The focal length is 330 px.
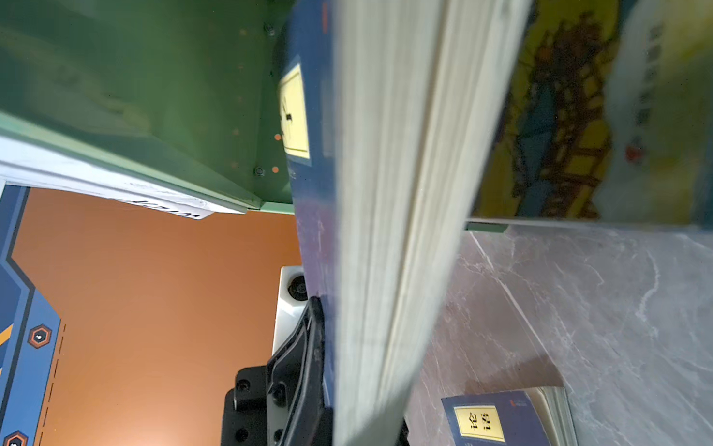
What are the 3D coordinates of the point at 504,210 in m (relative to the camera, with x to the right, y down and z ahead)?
(0.061, -0.004, 0.136)

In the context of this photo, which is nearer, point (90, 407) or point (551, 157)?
point (551, 157)

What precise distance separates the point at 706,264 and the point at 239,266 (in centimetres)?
78.2

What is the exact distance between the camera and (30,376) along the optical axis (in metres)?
0.668

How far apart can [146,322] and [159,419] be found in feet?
0.656

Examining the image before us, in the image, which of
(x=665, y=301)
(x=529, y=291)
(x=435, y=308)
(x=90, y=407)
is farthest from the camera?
(x=90, y=407)

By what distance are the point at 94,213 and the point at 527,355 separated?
0.925 metres

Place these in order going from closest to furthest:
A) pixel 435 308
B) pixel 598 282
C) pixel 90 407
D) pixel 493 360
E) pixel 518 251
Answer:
pixel 435 308 < pixel 598 282 < pixel 518 251 < pixel 493 360 < pixel 90 407

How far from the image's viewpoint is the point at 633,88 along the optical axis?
3.36 inches

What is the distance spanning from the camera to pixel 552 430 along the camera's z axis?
0.822ft

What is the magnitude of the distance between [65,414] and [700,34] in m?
0.996

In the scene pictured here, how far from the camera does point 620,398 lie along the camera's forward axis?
21.9 centimetres

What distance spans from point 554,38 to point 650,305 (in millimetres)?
184

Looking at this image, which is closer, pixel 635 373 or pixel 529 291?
pixel 635 373

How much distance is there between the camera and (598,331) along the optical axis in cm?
24.1

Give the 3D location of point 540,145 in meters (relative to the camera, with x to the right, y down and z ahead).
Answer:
(0.066, -0.026, 0.120)

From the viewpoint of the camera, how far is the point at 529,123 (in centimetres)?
12.7

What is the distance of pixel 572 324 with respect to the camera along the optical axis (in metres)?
0.266

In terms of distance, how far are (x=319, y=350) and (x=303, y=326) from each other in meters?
0.019

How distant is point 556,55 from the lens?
11.5 centimetres

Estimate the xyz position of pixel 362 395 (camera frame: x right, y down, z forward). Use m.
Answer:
(0.001, 0.031, 0.062)

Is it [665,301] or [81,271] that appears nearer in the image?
[665,301]

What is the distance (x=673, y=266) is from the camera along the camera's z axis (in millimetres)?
196
